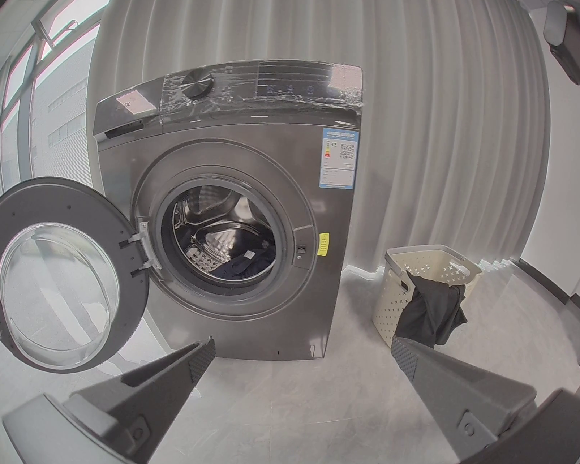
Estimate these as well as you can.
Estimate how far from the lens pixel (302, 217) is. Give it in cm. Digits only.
38.4
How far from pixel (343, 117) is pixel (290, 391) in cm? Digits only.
74.7
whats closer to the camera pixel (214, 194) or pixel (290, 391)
pixel (290, 391)
